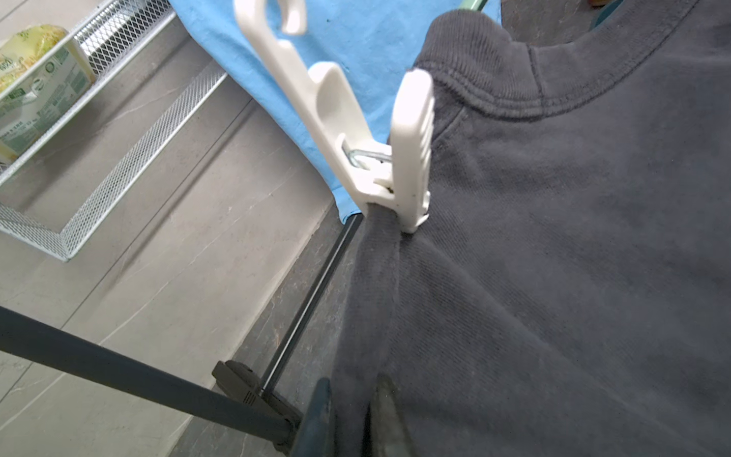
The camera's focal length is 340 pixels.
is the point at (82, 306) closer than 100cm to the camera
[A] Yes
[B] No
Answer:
A
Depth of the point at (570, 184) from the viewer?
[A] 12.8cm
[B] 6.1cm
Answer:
A
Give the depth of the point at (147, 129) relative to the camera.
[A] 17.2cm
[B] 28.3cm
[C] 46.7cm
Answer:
C
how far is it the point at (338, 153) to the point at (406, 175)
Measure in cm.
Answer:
1.9cm
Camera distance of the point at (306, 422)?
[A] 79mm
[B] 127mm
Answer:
A
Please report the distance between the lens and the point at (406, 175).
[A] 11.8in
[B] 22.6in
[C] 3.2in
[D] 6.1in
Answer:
C
